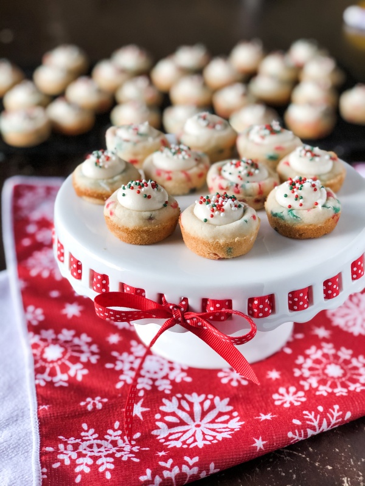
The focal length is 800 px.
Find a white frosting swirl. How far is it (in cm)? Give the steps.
Position in the image: (218, 209)
Endpoints: (194, 209), (244, 209)
Apparent span = 244 - 194 = 50 px
True span: about 3.0 cm
Depth = focal length * true span / apparent span = 800 * 3.0 / 50 = 48.0 cm
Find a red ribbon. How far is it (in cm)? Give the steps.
Position in the image: (171, 320)
Endpoints: (96, 313), (252, 369)
Apparent span = sqrt((252 - 96)^2 + (369 - 313)^2) = 166 px
True span: about 9.9 cm
Depth = focal length * true span / apparent span = 800 * 9.9 / 166 = 47.7 cm
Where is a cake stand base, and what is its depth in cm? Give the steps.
Position in the image: (205, 353)
Endpoints: (145, 344), (284, 344)
Apparent span = 284 - 145 = 139 px
True span: about 9.5 cm
Depth = focal length * true span / apparent span = 800 * 9.5 / 139 = 54.7 cm
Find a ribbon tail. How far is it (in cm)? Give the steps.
Position in the image: (134, 385)
Endpoints: (126, 438), (168, 319)
Apparent span = sqrt((168 - 126)^2 + (438 - 319)^2) = 126 px
True span: about 7.8 cm
Depth = focal length * true span / apparent span = 800 * 7.8 / 126 = 49.5 cm
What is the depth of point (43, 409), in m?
0.516
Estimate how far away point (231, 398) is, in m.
0.527
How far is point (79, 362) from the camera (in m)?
0.555
